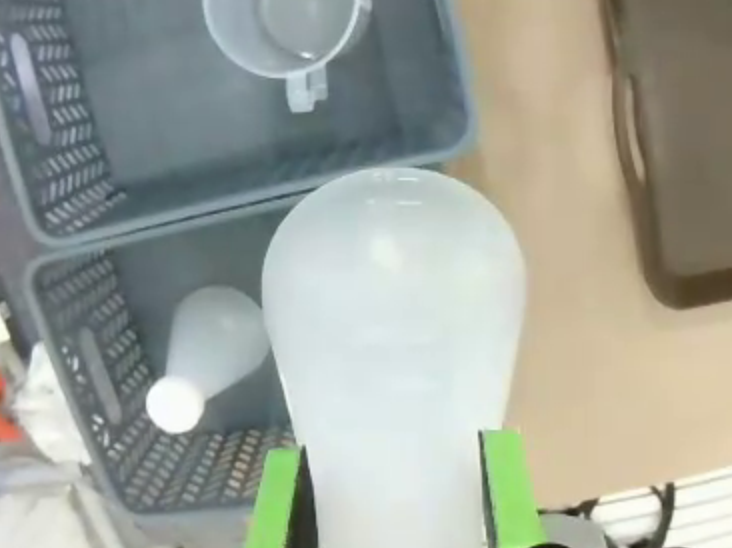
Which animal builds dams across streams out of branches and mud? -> the beaver
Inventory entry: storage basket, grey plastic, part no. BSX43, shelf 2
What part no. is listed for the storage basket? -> BSX43
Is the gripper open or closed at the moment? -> It's closed around an object, with the jaws held apart by its width.
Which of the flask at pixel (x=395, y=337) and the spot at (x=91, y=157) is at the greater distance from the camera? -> the spot at (x=91, y=157)
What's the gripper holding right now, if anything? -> a translucent plastic flask-like container
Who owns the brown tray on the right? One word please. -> Unknown
